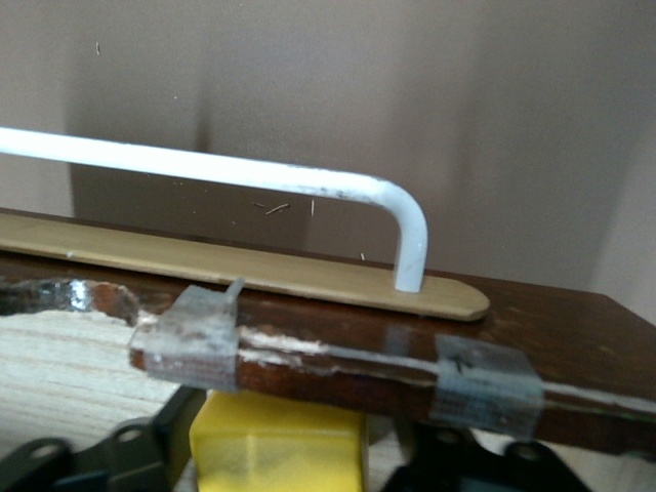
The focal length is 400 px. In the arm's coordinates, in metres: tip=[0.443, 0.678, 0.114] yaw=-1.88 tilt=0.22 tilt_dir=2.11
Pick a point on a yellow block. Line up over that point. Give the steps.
Yellow block: pixel (282, 451)
Going straight down, the gripper lands at: (338, 285)
Error right in the image ≈ 0.003 m
Error up in the image ≈ 0.016 m, after correcting for the viewing angle (in raw pixels, the point is below the landing spot)
Image right, in the arm's axes = (cos(yaw), sin(yaw)) = (cos(-1.88), sin(-1.88)) = (-0.304, -0.953)
Image up, in the arm's axes = (-sin(yaw), cos(yaw)) = (0.953, -0.304)
Move = error right × image right + error up × image up = 0.003 × (-0.304, -0.953) + 0.016 × (0.953, -0.304) = (0.014, -0.008) m
Goal = tip + move = (0.443, 0.678) + (0.014, -0.008) = (0.457, 0.670) m
Length of the move = √(0.014² + (-0.008)²) = 0.016 m
Lined up before the move (within 0.02 m)? 0.016 < 0.02, so yes
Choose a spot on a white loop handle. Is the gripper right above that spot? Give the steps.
White loop handle: pixel (257, 180)
Going straight down, the gripper lands at: (338, 285)
Error right in the image ≈ -0.005 m
Error up in the image ≈ 0.090 m
Image right, in the arm's axes = (cos(yaw), sin(yaw)) = (cos(-1.88), sin(-1.88)) = (-0.304, -0.953)
Image up, in the arm's axes = (-sin(yaw), cos(yaw)) = (0.953, -0.304)
Move = error right × image right + error up × image up = -0.005 × (-0.304, -0.953) + 0.090 × (0.953, -0.304) = (0.087, -0.023) m
Goal = tip + move = (0.443, 0.678) + (0.087, -0.023) = (0.530, 0.655) m
Length of the move = √(0.087² + (-0.023)²) = 0.090 m
Lined up (within 0.02 m)? 0.090 ≥ 0.02, so no
